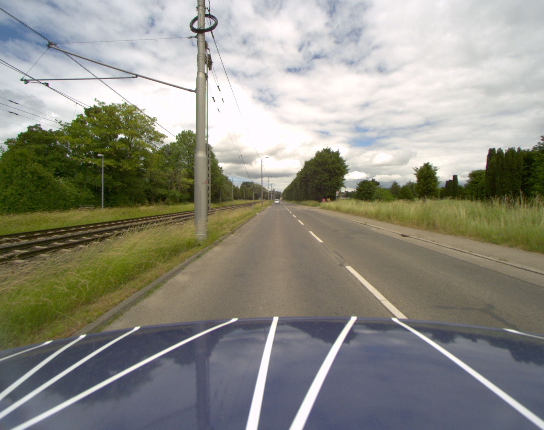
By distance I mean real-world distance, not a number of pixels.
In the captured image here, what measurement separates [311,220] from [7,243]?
16.0 meters

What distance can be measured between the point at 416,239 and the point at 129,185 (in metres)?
37.1

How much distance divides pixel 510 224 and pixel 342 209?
16659 mm

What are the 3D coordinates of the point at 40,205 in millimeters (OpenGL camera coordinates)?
(-20212, 825, -20734)

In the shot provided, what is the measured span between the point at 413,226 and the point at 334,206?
18468 millimetres

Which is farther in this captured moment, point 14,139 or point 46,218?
point 14,139

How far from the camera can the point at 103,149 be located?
2890 centimetres

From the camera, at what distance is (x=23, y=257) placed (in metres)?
7.69

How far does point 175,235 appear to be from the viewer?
6.67 metres

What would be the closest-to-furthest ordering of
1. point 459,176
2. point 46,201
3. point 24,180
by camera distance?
point 24,180 < point 46,201 < point 459,176

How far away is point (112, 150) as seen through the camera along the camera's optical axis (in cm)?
2961

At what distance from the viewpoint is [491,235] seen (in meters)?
7.90

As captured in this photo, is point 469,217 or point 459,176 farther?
point 459,176

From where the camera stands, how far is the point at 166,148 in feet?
182

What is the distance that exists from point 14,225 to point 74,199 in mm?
13031

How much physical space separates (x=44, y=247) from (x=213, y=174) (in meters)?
58.7

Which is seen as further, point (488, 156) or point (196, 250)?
point (488, 156)

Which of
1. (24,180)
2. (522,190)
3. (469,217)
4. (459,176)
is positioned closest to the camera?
(469,217)

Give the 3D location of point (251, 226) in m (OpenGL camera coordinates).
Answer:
(-1.21, -0.72, -14.47)

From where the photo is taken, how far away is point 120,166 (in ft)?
112

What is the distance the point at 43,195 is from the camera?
2109 centimetres

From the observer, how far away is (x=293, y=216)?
22.0 meters

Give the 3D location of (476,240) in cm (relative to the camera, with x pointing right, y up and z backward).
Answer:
(735, -89, -815)
